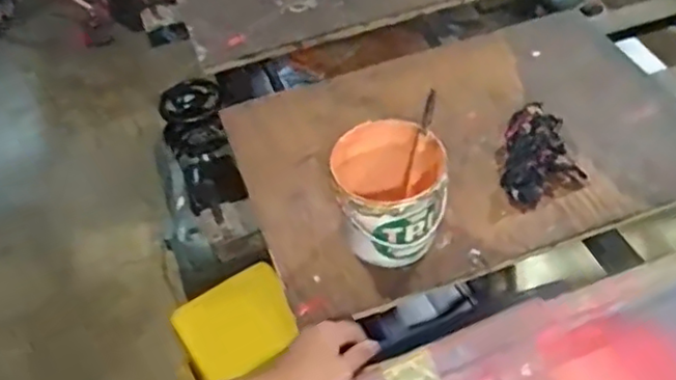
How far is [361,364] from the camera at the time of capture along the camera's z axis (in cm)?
67.4

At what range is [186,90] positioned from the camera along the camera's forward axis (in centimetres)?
193.5

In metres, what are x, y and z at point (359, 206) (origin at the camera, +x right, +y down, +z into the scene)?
(0.022, 0.017, 0.700)

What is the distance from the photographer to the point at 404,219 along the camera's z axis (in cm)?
72.1

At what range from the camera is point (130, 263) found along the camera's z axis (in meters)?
1.93

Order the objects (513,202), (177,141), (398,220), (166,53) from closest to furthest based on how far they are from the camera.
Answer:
(398,220) < (513,202) < (177,141) < (166,53)

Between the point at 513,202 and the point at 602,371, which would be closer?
the point at 602,371

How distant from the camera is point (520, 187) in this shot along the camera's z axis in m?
0.83

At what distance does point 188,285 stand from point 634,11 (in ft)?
3.90

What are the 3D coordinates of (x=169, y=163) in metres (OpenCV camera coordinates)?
(-0.499, -0.078, 1.989)

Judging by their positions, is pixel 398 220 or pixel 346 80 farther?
pixel 346 80

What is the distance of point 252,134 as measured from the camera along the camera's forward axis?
37.40 inches

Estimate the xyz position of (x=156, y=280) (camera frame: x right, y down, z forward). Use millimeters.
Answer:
(-511, 255, 1887)

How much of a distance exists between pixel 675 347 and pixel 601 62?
0.52 metres

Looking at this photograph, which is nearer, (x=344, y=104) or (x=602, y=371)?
(x=602, y=371)

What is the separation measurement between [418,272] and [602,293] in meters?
0.20

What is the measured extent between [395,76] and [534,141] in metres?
0.25

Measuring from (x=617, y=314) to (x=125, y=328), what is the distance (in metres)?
1.54

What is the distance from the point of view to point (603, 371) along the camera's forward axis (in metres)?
0.67

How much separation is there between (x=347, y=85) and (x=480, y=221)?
327 millimetres

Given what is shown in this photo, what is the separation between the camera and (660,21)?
1.25m

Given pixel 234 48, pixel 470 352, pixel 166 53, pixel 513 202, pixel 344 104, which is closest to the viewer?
pixel 470 352

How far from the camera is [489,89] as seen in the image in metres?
0.95
